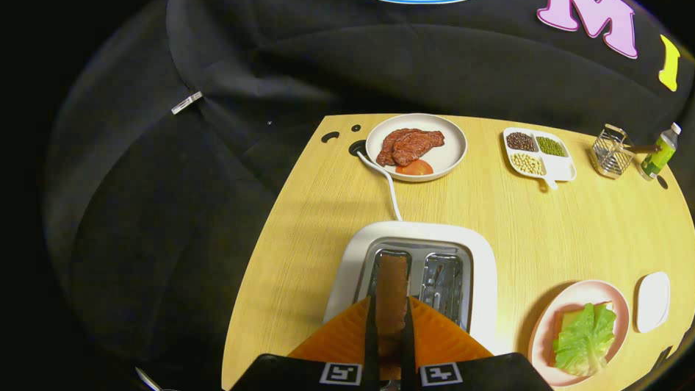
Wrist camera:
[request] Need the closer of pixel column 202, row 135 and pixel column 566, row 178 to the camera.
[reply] pixel column 566, row 178
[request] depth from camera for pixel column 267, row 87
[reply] ~0.582 m
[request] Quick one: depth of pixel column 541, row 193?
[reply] ~0.332 m
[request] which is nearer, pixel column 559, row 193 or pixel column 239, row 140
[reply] pixel column 559, row 193
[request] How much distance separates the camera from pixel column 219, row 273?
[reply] ~0.613 m
